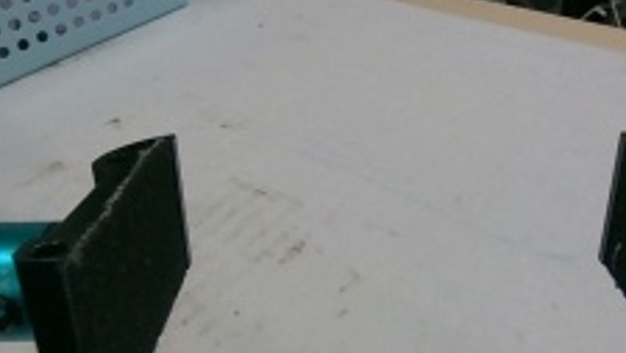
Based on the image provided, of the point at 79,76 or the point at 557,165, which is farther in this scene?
the point at 79,76

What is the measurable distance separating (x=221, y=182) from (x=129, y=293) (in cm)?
24.4

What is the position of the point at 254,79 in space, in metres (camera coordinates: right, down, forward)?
(-0.039, -0.066, 0.422)

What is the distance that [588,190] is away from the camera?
28.8 centimetres

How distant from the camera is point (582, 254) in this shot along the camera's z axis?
0.256 m

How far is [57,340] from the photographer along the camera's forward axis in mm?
74

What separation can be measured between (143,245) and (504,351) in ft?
0.563

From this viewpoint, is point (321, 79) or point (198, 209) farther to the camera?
point (321, 79)

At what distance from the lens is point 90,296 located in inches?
3.03

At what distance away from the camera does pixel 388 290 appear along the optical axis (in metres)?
0.253

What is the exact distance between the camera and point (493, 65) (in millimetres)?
399

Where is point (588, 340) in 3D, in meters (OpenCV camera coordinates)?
(0.105, 0.062, 0.221)

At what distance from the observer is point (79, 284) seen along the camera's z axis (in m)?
0.075

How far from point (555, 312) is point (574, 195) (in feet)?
0.253

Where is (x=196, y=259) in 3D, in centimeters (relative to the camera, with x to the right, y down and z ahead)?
(-5.3, 3.9, 28.2)

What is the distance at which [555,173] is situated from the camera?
302mm

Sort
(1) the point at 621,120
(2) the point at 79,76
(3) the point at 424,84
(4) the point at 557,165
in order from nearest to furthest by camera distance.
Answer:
(4) the point at 557,165
(1) the point at 621,120
(3) the point at 424,84
(2) the point at 79,76

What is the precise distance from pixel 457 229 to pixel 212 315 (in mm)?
117

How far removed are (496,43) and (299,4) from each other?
179 millimetres

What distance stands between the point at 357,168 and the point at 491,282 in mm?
104

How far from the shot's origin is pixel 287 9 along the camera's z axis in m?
0.517

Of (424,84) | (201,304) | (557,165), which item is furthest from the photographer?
(424,84)
